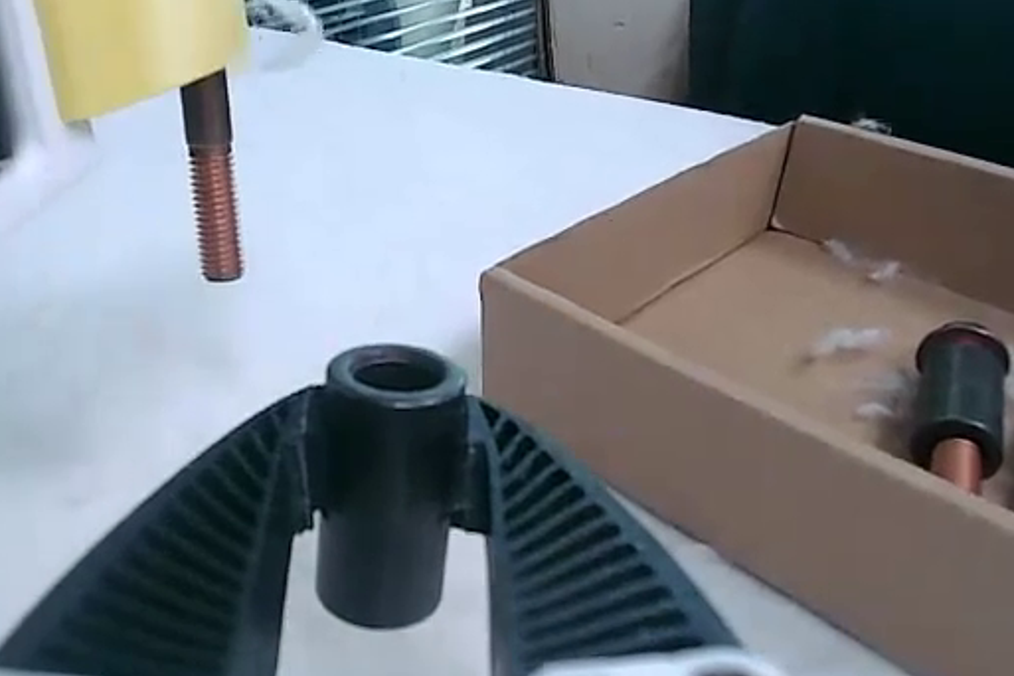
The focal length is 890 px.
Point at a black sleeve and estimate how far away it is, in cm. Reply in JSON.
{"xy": [382, 489], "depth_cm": 11.8}
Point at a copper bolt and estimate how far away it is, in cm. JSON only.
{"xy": [214, 190], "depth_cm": 18.8}
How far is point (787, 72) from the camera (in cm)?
64.6
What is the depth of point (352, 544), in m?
0.123
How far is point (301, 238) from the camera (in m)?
0.342
